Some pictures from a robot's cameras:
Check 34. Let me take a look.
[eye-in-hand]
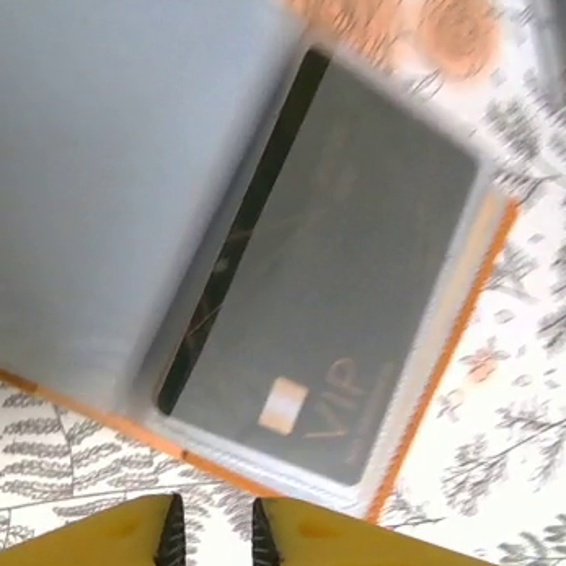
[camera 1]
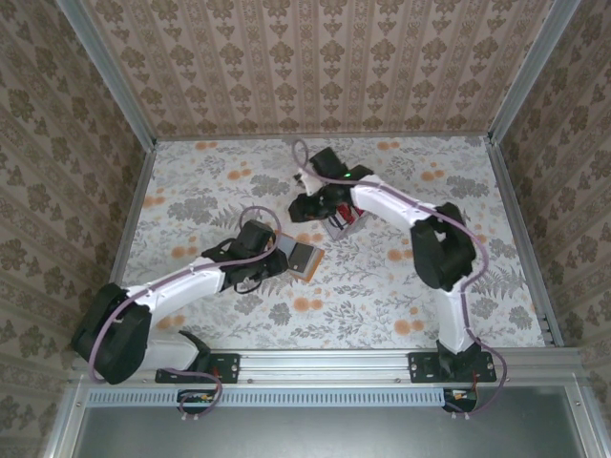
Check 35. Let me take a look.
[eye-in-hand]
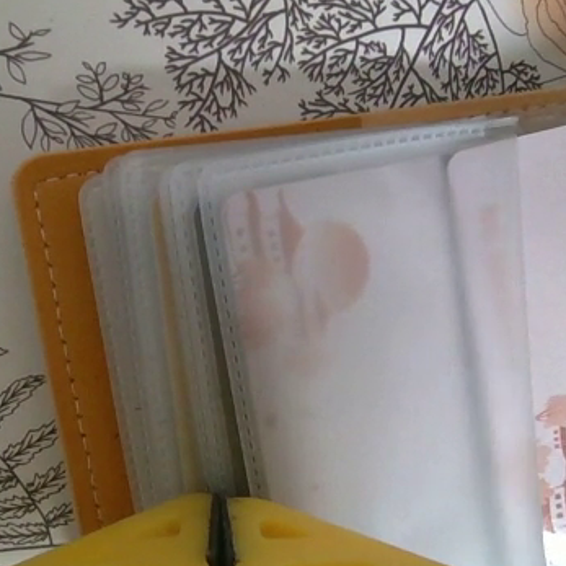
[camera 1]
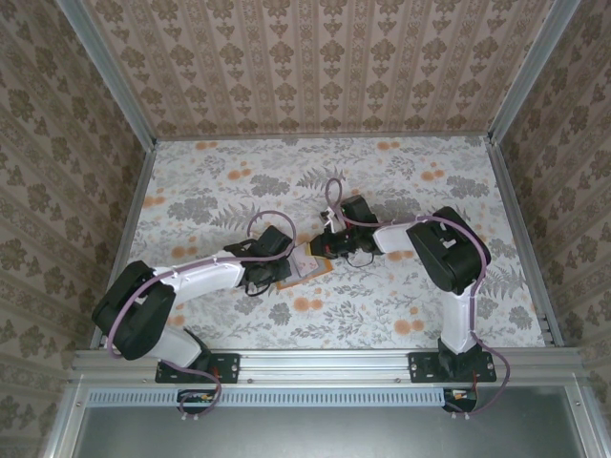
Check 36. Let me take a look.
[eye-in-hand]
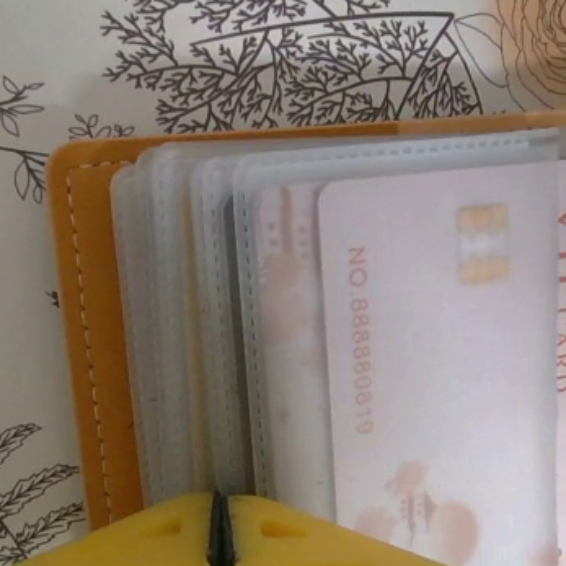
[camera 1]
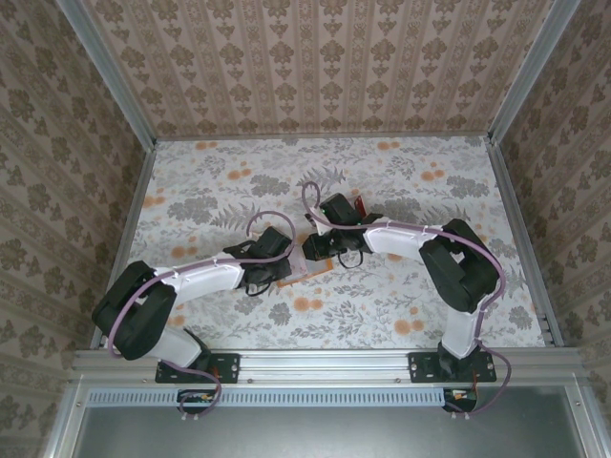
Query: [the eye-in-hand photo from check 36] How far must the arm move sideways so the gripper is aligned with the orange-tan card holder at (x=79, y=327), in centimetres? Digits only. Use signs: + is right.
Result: -2.2
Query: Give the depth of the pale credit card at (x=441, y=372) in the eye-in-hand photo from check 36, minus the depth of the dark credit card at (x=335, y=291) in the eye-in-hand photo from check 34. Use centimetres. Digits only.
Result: -4.9
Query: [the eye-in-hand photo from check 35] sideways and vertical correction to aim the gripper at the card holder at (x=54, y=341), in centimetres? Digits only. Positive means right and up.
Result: [-2.6, 2.1]
